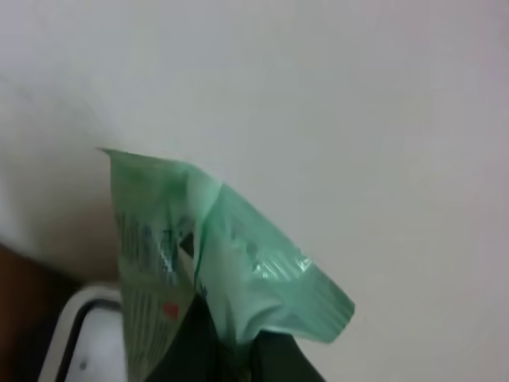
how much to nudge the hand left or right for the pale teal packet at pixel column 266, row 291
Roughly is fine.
right 0.01 meters
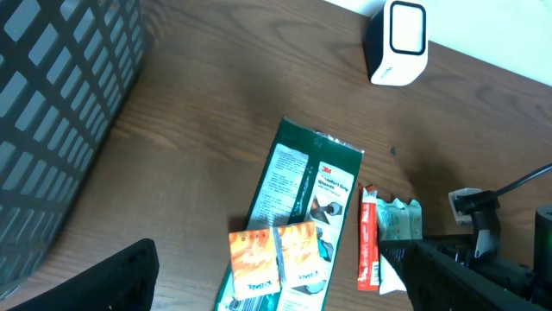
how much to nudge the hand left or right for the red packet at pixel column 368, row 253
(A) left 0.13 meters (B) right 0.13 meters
B
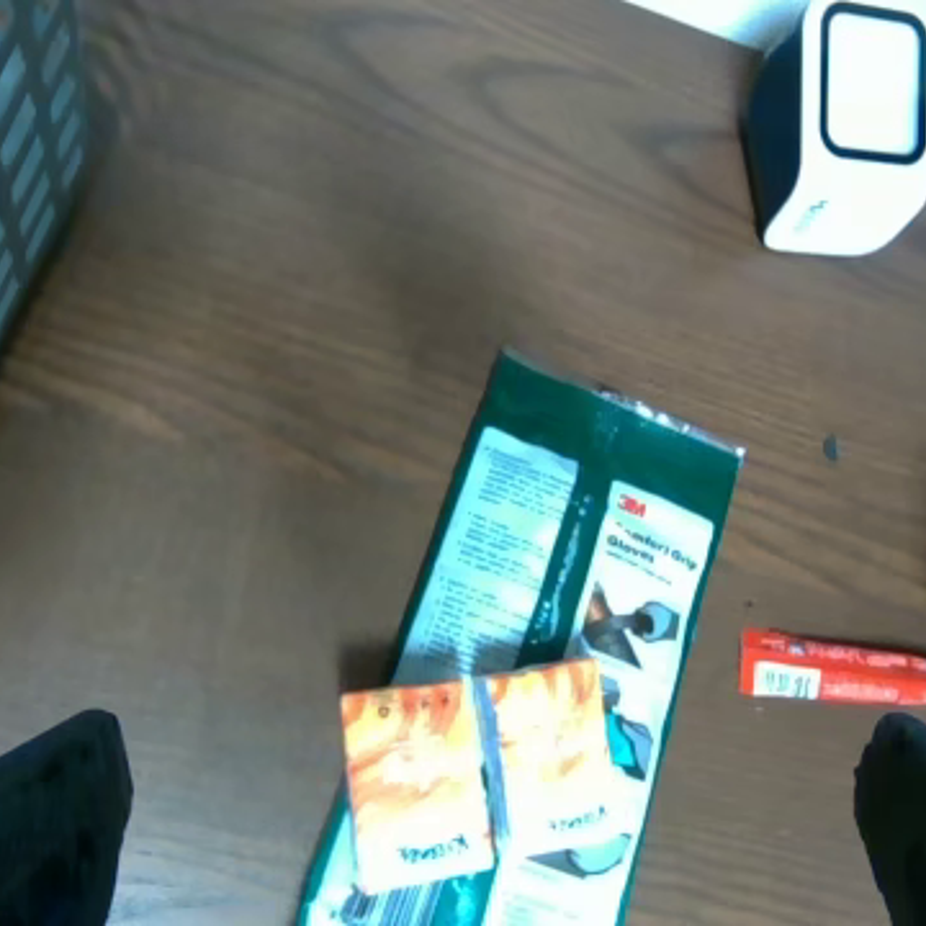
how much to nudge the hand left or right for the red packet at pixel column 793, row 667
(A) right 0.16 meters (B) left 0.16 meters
A
